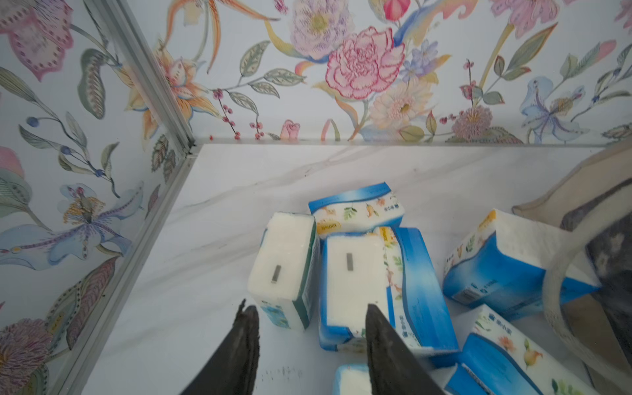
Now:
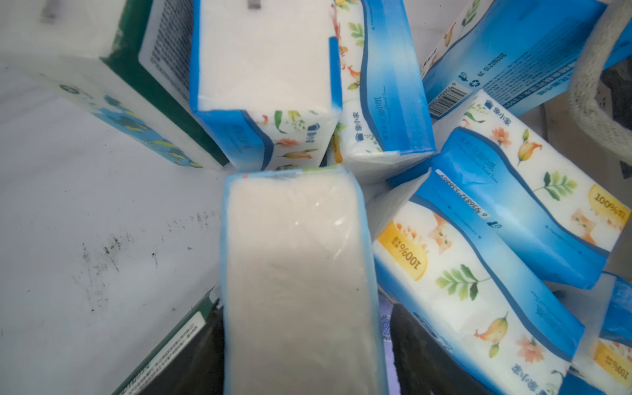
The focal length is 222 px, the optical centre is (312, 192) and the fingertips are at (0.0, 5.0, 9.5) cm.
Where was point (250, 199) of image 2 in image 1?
[351, 382]
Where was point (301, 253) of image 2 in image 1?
out of view
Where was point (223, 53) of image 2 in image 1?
[337, 294]
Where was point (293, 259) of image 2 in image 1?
out of view
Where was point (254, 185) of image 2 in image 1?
[353, 373]
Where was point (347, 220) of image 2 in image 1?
out of view
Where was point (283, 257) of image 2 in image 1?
out of view
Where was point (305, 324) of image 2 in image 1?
out of view
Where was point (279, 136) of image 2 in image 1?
[360, 337]
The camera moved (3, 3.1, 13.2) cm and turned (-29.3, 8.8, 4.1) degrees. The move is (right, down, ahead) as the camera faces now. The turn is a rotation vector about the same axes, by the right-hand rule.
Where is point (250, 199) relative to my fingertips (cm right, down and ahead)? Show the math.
Match in image 1: (351, 382)
Lens distortion: small
Corrected for the turn = (351, 382) rotated by (29.3, -8.8, -4.1) degrees = (318, 234)
Disparity in x = 318 - 250 = 68 px
Pixels from centre = 318 - 312 = 6 px
Depth = (focal length · move right - pixels from centre · move ahead) / disparity = (222 · 3 - 6 · 13.2) / 68 = (666 - 79.2) / 68 = 586.8 / 68 = 8.6 cm
Right of the camera = (x - centre x) · depth / focal length = (250 - 312) · 8.6 / 222 = -2.4 cm
Down from the camera = (y - centre y) · depth / focal length = (199 - 192) · 8.6 / 222 = 0.3 cm
From the fingertips = (right, down, depth) - fingertips = (-2.4, 0.3, 8.6) - (0.0, 5.0, 9.5) = (-2.4, -4.7, -0.9) cm
Between the fingers? no
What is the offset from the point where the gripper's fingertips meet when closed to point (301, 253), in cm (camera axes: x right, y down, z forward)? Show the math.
Match in image 1: out of view, so can't triangulate
Estimated depth ≈ 7.6 cm
Right of the camera = (x - centre x) · depth / focal length = (301 - 312) · 7.6 / 222 = -0.4 cm
Down from the camera = (y - centre y) · depth / focal length = (253 - 192) · 7.6 / 222 = 2.1 cm
From the fingertips = (right, down, depth) - fingertips = (-0.4, 2.1, 7.6) - (0.0, 5.0, 9.5) = (-0.4, -2.9, -1.9) cm
Between the fingers? no
